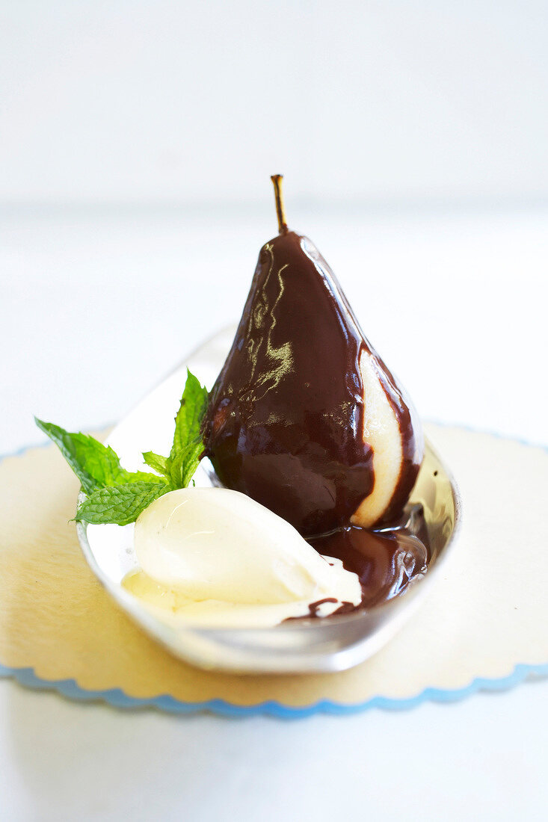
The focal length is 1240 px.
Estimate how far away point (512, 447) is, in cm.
49.3
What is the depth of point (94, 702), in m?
0.336
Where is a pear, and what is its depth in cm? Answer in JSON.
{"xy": [309, 402], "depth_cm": 39.0}
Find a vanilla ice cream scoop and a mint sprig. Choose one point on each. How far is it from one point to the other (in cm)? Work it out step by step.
Vanilla ice cream scoop: at (235, 552), depth ≈ 35.9 cm
Mint sprig: at (122, 483), depth ≈ 40.1 cm
Gap across the image ≈ 4.2 cm
Depth gap = 40.1 − 35.9 = 4.2 cm
Straight-line distance = √(gap across the image² + depth gap²) = √(4.2² + 4.2²) = 5.9 cm
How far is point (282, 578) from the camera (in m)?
0.353
